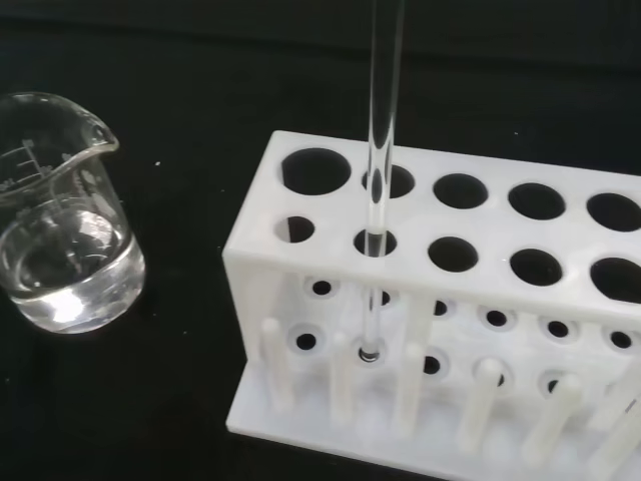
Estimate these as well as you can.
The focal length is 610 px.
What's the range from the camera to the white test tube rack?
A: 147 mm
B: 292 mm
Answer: B
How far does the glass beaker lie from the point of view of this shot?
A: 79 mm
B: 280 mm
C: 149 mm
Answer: B
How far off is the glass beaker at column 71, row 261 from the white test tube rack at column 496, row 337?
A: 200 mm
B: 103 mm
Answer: A
